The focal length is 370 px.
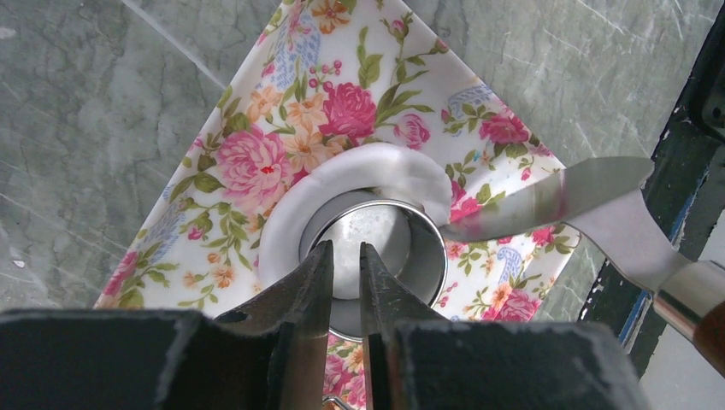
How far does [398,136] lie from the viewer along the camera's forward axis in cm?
17.8

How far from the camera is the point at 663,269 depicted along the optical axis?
0.326 ft

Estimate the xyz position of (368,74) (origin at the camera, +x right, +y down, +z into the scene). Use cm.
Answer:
(0.3, -5.9, 16.4)

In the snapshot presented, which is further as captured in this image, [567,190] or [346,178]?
[346,178]

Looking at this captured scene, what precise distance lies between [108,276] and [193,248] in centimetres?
3.3

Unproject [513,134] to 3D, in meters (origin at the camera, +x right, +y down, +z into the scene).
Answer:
(0.080, -0.038, 0.193)

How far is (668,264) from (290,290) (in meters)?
0.102

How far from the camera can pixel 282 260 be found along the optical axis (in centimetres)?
16.4

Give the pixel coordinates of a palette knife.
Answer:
(557, 193)

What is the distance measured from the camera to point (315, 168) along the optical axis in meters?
0.166

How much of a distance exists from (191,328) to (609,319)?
344 mm

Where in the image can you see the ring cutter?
(425, 257)

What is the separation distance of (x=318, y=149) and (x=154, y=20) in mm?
77

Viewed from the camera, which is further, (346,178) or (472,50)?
(472,50)

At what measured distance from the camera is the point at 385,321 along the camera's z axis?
0.073 metres

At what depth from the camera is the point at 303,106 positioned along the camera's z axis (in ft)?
0.515

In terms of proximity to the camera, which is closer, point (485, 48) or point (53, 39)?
point (53, 39)

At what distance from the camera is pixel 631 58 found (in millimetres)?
229

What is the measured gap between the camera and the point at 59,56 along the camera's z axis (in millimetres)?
123
